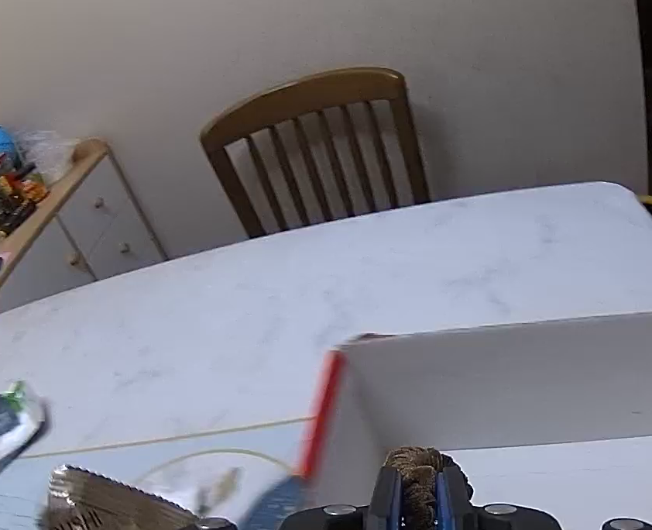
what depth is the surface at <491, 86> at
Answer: About 1.237 meters from the camera.
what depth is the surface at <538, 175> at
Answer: About 1.347 meters from the camera.
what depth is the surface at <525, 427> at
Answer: About 0.355 meters from the camera.
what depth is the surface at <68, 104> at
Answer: About 1.325 meters from the camera.
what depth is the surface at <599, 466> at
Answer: About 0.330 meters from the camera.
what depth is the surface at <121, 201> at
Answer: About 1.398 meters from the camera.
